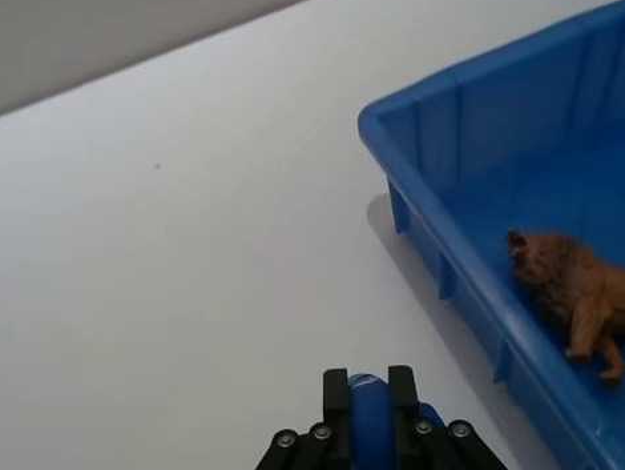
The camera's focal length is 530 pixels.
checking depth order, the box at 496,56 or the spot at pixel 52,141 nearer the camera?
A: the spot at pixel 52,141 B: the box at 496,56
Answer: B
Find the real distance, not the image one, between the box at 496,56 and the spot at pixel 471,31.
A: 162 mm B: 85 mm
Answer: A
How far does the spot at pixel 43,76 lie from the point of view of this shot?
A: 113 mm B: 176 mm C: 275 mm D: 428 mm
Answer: D
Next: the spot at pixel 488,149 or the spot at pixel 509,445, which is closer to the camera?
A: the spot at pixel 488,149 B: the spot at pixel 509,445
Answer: B
